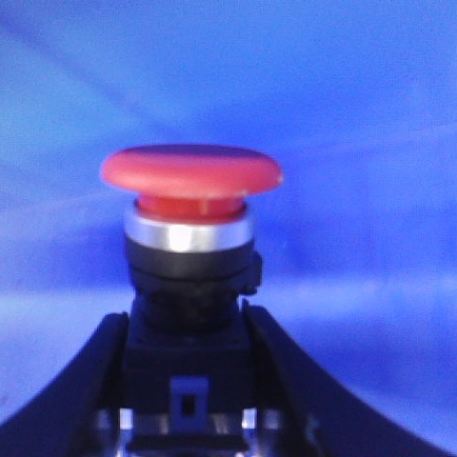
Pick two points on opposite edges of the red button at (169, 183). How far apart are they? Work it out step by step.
Real size ≈ 3.4 cm
Edges: (109, 183), (280, 183)
Apparent size = 280 - 109 = 171 px
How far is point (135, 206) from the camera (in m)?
0.095
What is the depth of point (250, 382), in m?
0.080
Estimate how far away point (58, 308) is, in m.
0.205
